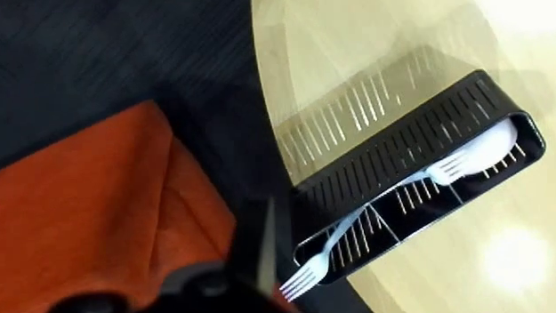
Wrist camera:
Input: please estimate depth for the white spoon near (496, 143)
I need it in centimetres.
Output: ~61.0 centimetres
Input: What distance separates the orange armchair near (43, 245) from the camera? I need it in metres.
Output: ~0.824 metres
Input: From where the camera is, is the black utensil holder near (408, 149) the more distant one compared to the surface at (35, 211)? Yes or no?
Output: no
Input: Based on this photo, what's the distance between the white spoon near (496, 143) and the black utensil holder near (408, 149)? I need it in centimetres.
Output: ~8.4 centimetres
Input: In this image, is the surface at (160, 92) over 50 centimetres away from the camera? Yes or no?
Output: yes
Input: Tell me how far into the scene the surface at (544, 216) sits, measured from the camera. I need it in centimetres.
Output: ~76.4 centimetres
